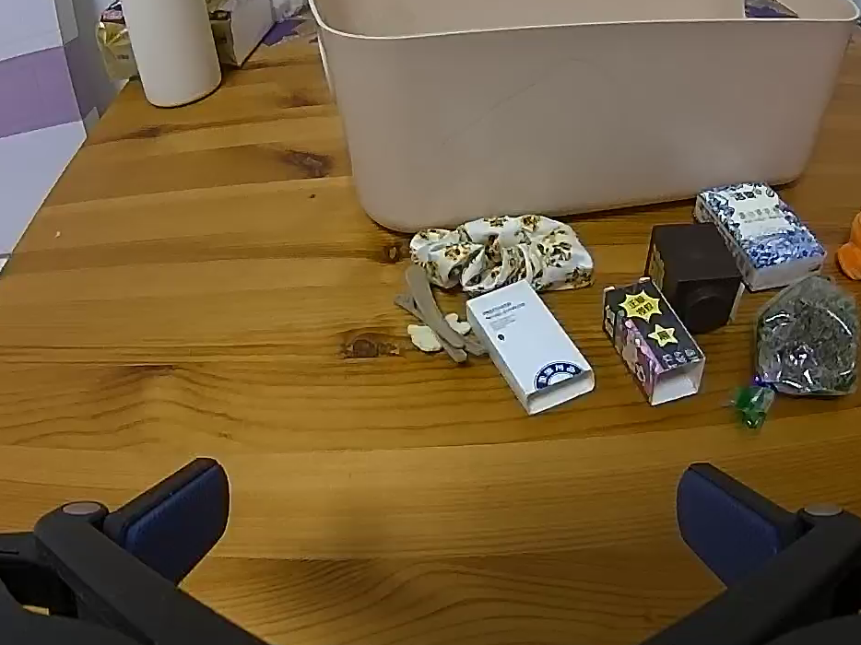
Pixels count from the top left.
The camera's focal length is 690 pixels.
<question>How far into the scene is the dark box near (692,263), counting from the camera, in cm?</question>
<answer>about 29.5 cm</answer>
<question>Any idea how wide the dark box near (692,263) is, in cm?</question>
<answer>about 5.4 cm</answer>
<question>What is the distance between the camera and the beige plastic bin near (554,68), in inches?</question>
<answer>about 11.4 in</answer>
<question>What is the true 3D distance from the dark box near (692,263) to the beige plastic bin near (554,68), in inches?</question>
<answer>about 4.2 in</answer>
